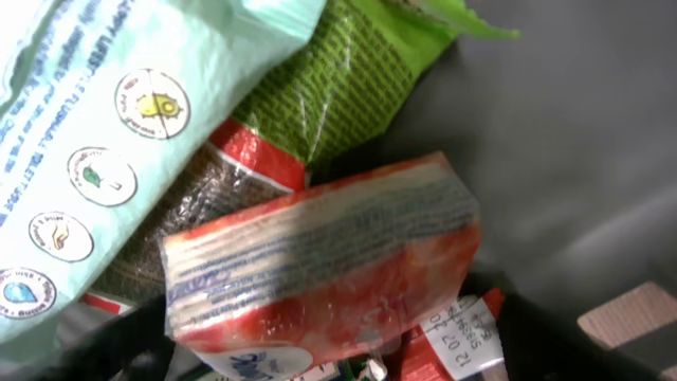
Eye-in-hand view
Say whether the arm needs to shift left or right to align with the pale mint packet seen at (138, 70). Left, judging by the image.
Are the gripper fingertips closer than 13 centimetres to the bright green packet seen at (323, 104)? yes
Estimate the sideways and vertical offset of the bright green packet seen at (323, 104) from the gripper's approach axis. It's 0.3 centimetres left and 5.6 centimetres up.
